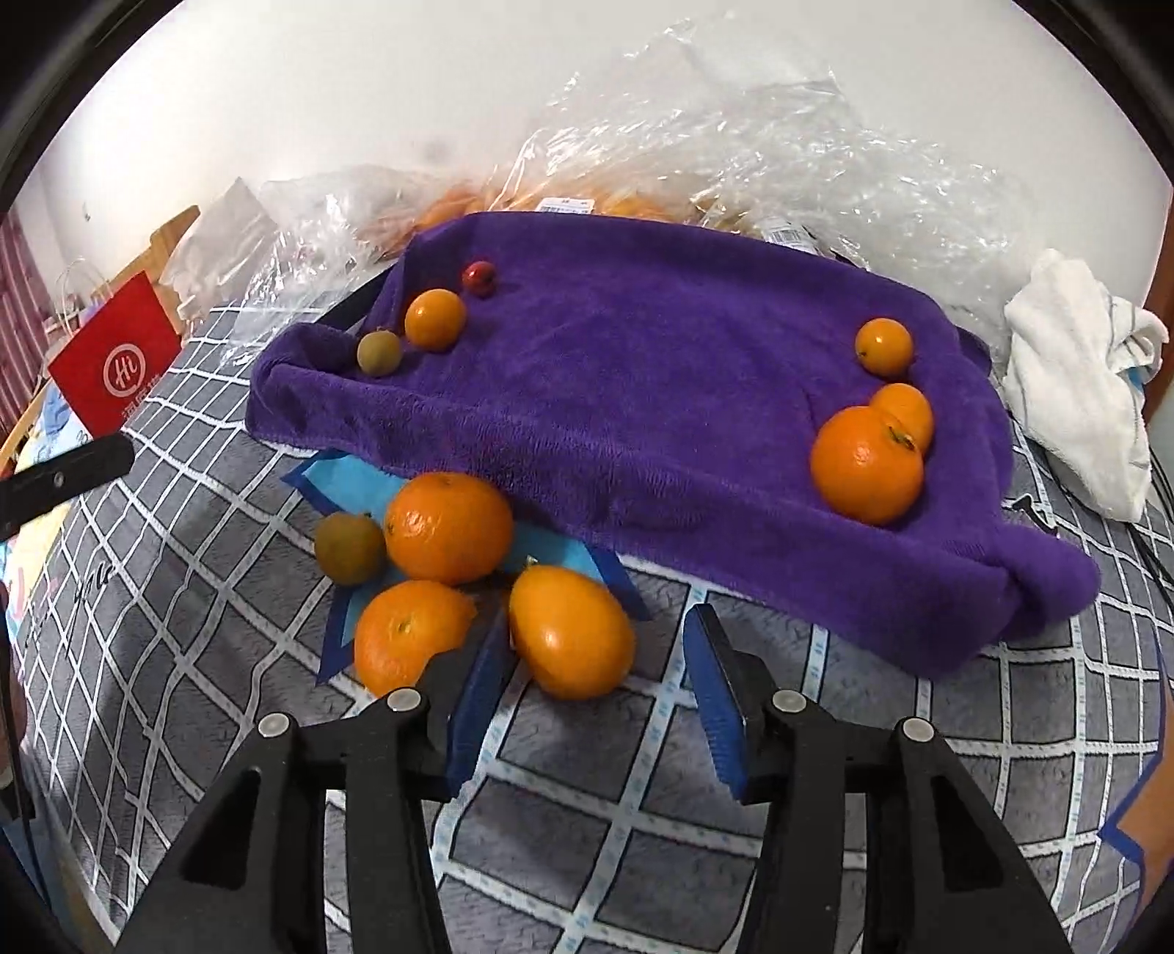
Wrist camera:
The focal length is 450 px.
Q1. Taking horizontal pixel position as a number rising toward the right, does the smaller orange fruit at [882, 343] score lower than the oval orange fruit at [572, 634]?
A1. no

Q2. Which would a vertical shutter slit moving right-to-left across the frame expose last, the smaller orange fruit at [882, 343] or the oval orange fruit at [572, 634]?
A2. the oval orange fruit

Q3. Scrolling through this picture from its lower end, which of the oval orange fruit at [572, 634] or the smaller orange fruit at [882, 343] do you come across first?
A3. the oval orange fruit

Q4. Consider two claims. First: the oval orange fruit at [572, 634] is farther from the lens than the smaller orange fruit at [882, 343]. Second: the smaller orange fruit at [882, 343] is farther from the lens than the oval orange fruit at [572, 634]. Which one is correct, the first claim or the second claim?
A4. the second claim

